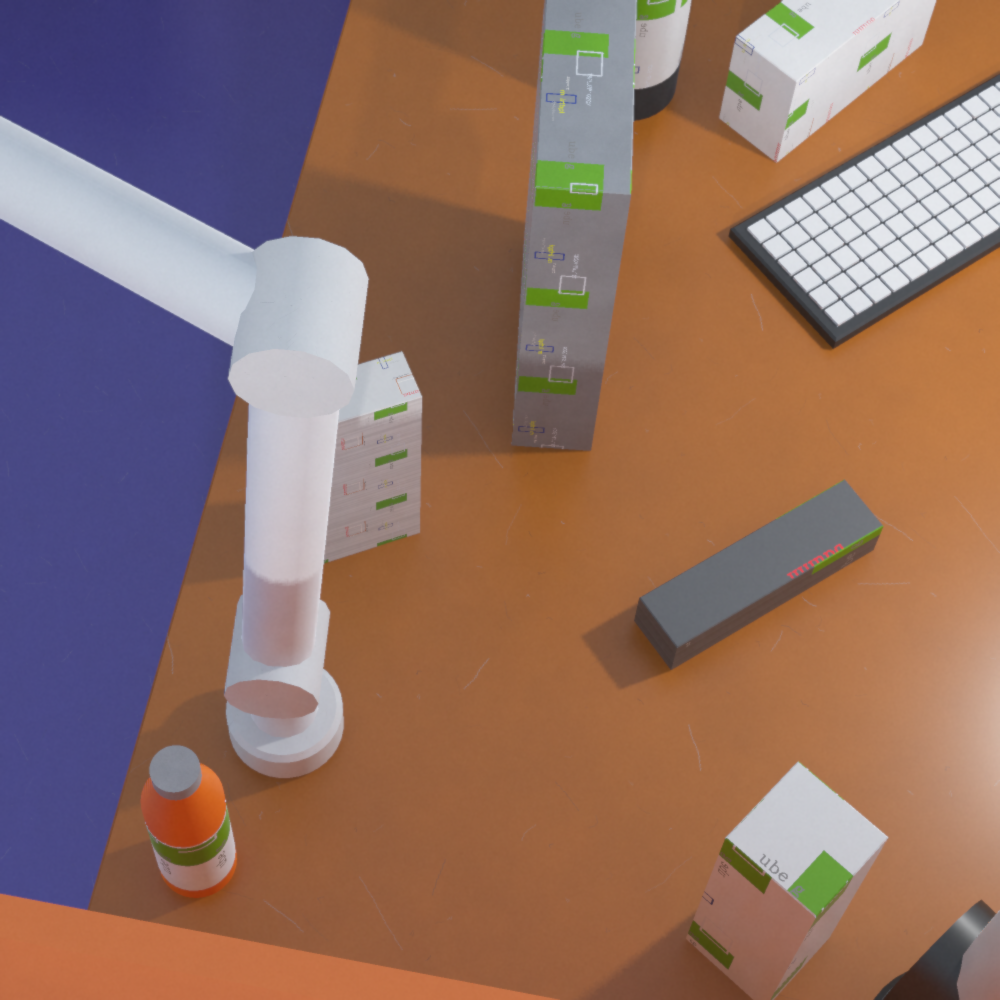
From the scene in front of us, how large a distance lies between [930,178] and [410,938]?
0.747 m

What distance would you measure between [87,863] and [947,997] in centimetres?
124.2

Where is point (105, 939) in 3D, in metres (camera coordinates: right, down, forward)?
(-0.180, 0.201, 0.939)

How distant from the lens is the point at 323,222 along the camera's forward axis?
1.630 meters

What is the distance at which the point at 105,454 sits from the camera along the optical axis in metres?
2.448

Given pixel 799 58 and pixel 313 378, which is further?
pixel 799 58

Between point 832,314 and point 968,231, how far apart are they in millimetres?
142

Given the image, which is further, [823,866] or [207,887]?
[207,887]

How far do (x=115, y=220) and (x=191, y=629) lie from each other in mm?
502

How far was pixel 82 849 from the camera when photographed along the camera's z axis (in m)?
2.206

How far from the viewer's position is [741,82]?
164.6cm

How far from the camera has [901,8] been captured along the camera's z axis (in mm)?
1655

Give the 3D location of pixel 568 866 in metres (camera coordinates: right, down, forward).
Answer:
(0.046, 0.245, 1.376)

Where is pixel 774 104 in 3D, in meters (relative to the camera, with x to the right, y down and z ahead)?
(0.218, -0.314, 1.631)

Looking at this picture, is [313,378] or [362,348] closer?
[313,378]

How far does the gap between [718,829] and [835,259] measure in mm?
481

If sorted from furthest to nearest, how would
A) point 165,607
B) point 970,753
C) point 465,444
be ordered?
point 165,607
point 465,444
point 970,753

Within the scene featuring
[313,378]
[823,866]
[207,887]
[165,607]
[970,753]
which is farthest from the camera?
[165,607]

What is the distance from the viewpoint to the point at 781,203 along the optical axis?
1.641 m

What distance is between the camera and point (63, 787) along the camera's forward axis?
88.19 inches

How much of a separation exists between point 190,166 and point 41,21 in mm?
325

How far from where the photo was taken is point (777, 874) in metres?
1.179

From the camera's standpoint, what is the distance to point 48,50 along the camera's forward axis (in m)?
2.751
